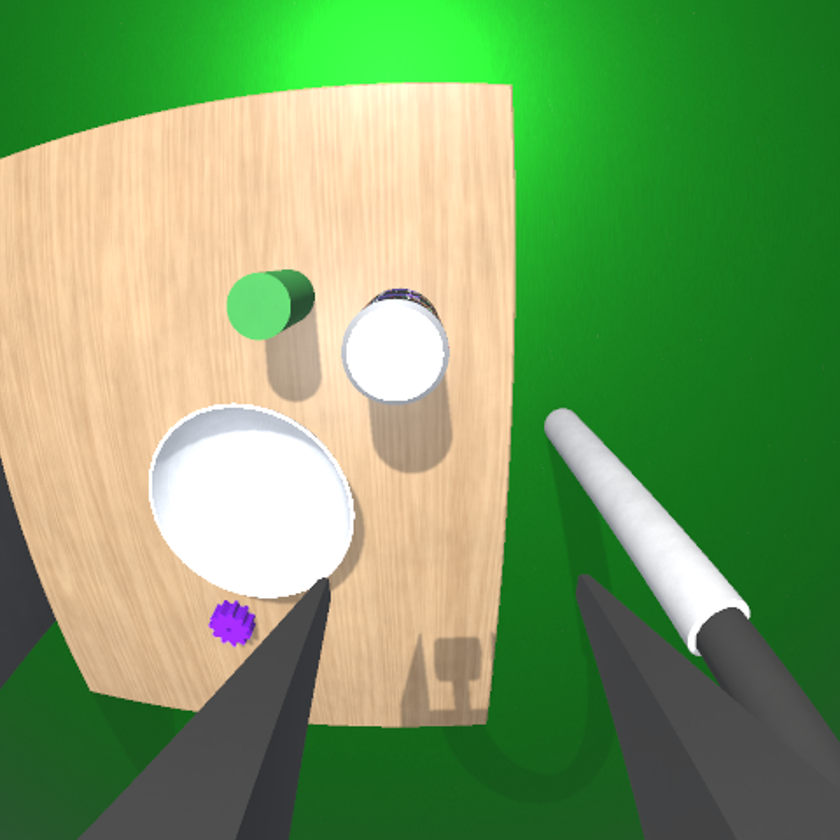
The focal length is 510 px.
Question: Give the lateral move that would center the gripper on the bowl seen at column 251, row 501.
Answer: Left by 16.8 cm.

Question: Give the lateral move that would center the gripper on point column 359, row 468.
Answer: Left by 6.3 cm.

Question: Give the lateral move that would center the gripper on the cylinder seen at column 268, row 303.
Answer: Left by 11.1 cm.

